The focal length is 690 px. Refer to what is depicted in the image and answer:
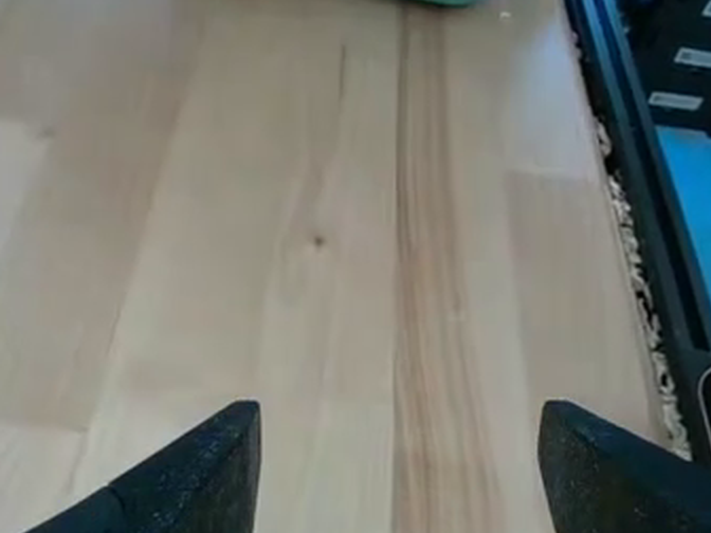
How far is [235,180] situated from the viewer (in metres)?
0.28

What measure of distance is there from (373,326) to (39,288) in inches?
4.65

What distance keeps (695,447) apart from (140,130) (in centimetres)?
24.5

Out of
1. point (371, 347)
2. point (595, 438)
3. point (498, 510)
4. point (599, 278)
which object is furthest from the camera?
point (599, 278)

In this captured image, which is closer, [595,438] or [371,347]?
[595,438]

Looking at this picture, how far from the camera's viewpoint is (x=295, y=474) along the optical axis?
0.21 meters

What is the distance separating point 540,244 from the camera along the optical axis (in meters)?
0.28

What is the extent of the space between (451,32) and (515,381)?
8.20 inches

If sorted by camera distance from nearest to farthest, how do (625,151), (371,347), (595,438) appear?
(595,438)
(371,347)
(625,151)

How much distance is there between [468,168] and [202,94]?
0.12m

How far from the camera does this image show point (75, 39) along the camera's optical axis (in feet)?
1.05

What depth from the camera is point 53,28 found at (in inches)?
12.74

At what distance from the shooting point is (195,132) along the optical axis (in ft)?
0.96

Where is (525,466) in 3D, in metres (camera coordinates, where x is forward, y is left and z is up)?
(0.222, -0.056, -0.066)

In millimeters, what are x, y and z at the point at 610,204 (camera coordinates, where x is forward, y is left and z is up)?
(307, -112, 27)

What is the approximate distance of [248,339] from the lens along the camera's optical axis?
236 mm

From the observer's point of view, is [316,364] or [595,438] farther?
[316,364]

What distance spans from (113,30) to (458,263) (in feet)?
0.66

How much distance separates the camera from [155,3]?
34.7cm

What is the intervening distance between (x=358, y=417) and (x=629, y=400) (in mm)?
99

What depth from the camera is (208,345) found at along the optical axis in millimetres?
231

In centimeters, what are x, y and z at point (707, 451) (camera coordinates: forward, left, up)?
(22.0, -11.3, -6.0)
